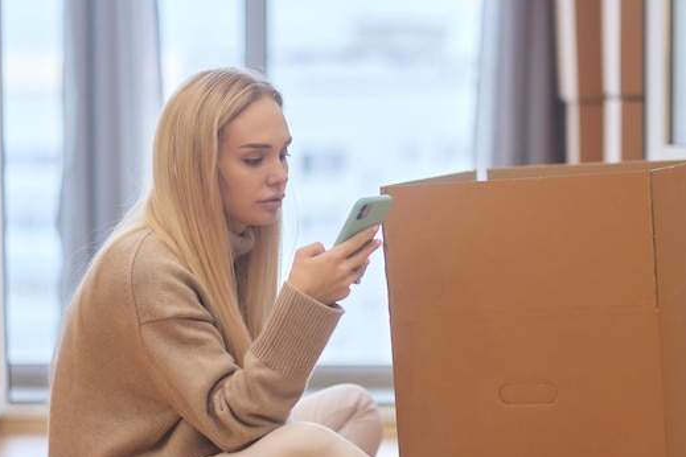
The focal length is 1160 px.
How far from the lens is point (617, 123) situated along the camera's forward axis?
2876 mm

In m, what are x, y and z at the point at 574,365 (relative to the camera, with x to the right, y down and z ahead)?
(0.31, 0.18, 1.57)

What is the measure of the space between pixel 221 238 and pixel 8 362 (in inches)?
68.2

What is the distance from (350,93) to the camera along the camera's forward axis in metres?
3.32

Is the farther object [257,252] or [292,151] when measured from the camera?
[292,151]

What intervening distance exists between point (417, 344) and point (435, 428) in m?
0.12

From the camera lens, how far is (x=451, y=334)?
1.59 meters

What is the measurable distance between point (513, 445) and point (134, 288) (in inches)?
22.0

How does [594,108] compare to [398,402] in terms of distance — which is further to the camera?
[594,108]

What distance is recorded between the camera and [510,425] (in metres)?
1.59

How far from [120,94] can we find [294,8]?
57 cm

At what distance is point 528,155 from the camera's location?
315 cm

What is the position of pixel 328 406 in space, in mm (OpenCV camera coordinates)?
(-25, 311, 2035)

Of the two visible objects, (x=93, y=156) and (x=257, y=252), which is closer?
(x=257, y=252)

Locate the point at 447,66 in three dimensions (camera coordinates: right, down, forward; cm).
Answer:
(30, -46, 330)

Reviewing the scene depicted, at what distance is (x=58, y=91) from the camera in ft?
10.5

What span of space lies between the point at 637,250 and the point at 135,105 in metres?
1.83

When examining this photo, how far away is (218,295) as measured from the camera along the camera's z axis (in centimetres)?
164

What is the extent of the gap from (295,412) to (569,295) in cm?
63

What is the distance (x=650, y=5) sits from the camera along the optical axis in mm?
2812

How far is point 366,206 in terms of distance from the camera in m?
1.51
